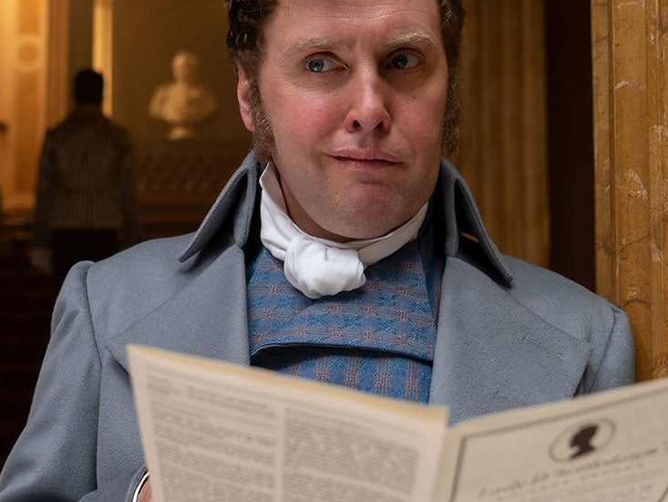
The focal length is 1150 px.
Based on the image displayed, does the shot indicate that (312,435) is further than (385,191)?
No

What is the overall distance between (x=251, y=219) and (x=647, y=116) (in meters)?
0.51

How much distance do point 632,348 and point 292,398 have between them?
2.39ft

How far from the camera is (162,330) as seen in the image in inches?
54.0

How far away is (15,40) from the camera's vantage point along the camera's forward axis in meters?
12.3

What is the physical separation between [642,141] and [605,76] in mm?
130

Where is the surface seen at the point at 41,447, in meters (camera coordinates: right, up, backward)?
(-0.35, -0.23, -1.35)

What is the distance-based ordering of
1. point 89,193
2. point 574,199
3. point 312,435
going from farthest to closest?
point 89,193 > point 574,199 > point 312,435

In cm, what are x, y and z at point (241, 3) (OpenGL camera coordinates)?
(-11, 30, -139)

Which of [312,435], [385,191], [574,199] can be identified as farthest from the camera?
[574,199]

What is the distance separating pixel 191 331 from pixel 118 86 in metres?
12.4

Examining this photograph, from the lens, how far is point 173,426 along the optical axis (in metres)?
0.87

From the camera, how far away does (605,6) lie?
1542 mm

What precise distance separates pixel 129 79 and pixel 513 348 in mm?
12603

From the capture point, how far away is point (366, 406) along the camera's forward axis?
78 cm

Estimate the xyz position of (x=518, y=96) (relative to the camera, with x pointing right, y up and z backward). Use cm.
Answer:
(62, 53, -401)

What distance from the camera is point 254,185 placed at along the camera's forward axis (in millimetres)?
1530

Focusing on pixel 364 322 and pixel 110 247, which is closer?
pixel 364 322

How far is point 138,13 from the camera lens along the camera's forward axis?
1364 centimetres

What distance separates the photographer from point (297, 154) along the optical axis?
133cm

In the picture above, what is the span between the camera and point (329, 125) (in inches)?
51.4

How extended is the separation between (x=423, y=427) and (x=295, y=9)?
701 millimetres

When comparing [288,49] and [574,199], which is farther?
[574,199]
